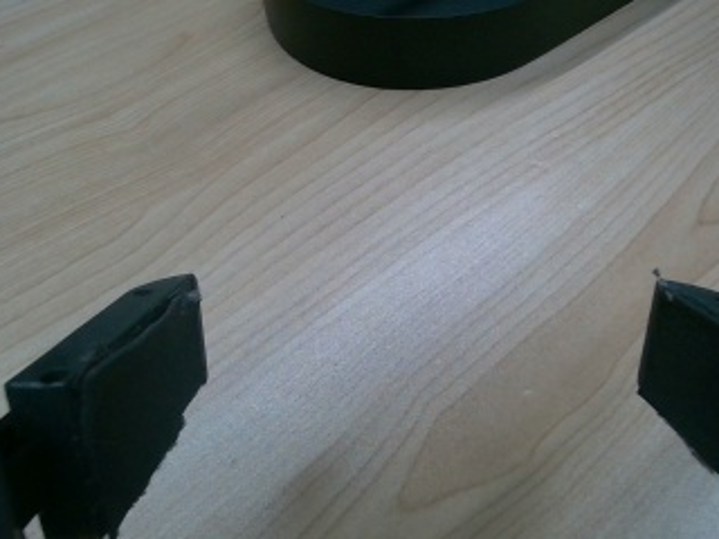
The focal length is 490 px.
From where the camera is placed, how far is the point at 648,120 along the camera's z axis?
0.180 meters

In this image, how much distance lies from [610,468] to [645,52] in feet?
0.574

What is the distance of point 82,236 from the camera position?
6.80 inches

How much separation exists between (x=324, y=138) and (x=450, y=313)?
88 millimetres

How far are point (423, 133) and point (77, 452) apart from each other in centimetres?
15.7

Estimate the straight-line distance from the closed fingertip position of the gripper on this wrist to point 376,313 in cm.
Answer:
3.4

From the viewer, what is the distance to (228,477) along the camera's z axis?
0.408ft

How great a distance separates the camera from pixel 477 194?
0.168 meters

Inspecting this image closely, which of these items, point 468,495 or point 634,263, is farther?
point 634,263

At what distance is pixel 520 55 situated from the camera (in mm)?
198

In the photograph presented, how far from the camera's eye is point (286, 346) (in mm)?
143

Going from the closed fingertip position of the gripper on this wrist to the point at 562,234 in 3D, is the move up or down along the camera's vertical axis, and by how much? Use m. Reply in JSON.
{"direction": "up", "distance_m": 0.019}

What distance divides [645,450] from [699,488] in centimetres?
1.3

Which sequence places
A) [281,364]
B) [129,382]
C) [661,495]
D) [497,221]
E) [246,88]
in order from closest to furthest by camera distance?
[129,382] → [661,495] → [281,364] → [497,221] → [246,88]

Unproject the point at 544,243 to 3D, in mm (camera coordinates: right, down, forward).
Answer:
(59, -8, 154)

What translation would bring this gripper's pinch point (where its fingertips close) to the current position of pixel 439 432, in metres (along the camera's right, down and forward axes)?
(0.008, 0.035, 0.012)

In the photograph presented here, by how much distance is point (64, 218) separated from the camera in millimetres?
178

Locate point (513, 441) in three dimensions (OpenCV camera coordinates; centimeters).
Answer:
(3.9, 4.4, 12.3)

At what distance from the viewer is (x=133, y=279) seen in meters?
0.161

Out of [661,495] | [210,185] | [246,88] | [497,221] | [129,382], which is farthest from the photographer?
[246,88]

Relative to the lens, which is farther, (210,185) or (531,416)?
(210,185)

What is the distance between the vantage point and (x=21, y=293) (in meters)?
0.162

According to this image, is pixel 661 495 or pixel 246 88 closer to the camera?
pixel 661 495

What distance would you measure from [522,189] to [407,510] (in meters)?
0.109

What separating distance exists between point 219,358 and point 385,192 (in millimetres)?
78

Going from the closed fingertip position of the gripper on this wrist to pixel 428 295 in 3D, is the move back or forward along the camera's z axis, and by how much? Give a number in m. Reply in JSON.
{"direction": "forward", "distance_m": 0.035}

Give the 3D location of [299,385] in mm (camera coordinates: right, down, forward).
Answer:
(-16, 32, 136)
